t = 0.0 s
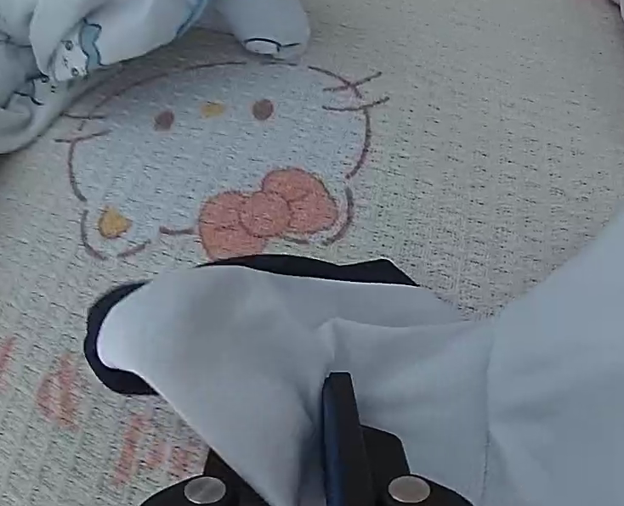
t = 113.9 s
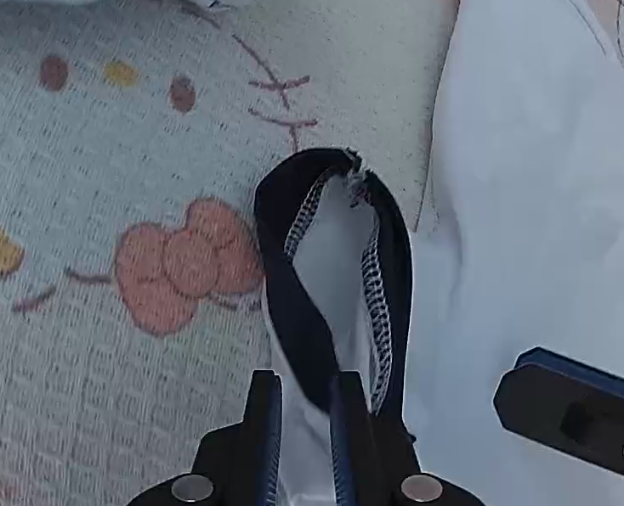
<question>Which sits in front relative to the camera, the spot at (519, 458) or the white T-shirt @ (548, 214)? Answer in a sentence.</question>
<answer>For the spot at (519, 458) versus the white T-shirt @ (548, 214), closer to the camera is the spot at (519, 458).</answer>
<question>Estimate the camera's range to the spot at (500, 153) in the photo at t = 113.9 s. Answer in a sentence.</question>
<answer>The estimated depth of the spot at (500, 153) in the photo at t = 113.9 s from the camera is 23 cm.</answer>
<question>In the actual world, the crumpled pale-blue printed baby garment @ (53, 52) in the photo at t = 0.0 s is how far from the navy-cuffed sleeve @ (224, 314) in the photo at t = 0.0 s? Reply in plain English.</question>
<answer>Straight-line distance, the crumpled pale-blue printed baby garment @ (53, 52) in the photo at t = 0.0 s to the navy-cuffed sleeve @ (224, 314) in the photo at t = 0.0 s: 14 cm.</answer>
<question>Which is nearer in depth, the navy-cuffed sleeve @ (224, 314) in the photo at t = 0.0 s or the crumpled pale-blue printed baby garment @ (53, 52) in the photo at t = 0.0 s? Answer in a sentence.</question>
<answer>In the comparison between the navy-cuffed sleeve @ (224, 314) in the photo at t = 0.0 s and the crumpled pale-blue printed baby garment @ (53, 52) in the photo at t = 0.0 s, the closer to the camera is the navy-cuffed sleeve.</answer>
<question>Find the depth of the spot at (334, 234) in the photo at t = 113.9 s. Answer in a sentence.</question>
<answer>Along the camera's viewing axis, the spot at (334, 234) in the photo at t = 113.9 s is 16 cm out.</answer>
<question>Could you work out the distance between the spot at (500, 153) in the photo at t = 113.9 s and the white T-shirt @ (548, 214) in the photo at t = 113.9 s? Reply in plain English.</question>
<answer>Straight-line distance, the spot at (500, 153) in the photo at t = 113.9 s to the white T-shirt @ (548, 214) in the photo at t = 113.9 s: 5 cm.</answer>
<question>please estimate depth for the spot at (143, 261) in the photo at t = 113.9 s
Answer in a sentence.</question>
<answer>The distance from the camera to the spot at (143, 261) in the photo at t = 113.9 s is 13 cm.</answer>
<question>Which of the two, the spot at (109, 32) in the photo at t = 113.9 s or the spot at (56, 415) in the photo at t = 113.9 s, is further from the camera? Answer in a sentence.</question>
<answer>For the spot at (109, 32) in the photo at t = 113.9 s versus the spot at (56, 415) in the photo at t = 113.9 s, the deeper object is the spot at (109, 32) in the photo at t = 113.9 s.</answer>
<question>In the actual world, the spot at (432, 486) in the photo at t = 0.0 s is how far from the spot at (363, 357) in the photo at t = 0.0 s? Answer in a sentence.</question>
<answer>A straight line from the spot at (432, 486) in the photo at t = 0.0 s to the spot at (363, 357) in the photo at t = 0.0 s would be 5 cm long.</answer>
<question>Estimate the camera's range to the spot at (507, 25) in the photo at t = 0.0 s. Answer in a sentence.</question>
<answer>The distance from the camera to the spot at (507, 25) in the photo at t = 0.0 s is 23 cm.</answer>
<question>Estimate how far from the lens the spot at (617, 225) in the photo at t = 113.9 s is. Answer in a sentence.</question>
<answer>The camera depth at the spot at (617, 225) in the photo at t = 113.9 s is 31 cm.</answer>
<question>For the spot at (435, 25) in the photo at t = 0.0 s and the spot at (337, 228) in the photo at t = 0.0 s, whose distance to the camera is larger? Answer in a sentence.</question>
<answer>Of the spot at (435, 25) in the photo at t = 0.0 s and the spot at (337, 228) in the photo at t = 0.0 s, the one farther from the camera is the spot at (435, 25) in the photo at t = 0.0 s.</answer>
